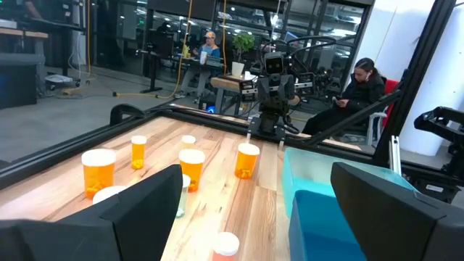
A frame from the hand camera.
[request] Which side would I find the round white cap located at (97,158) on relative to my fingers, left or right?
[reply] Left for the round white cap located at (97,158).
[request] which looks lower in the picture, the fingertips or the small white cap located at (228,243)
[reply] The small white cap located at (228,243) is lower in the picture.
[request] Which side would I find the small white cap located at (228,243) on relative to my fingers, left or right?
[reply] Left for the small white cap located at (228,243).
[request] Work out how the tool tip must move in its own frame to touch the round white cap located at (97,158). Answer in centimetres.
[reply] Move 20.9 cm left, 9.5 cm down and 20.8 cm forward.
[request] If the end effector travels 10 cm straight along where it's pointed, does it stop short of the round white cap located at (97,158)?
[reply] yep
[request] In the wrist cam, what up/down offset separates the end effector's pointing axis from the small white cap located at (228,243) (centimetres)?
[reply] Moving 13.4 cm down aligns it.
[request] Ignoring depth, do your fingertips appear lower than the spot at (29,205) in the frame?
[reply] Nope.
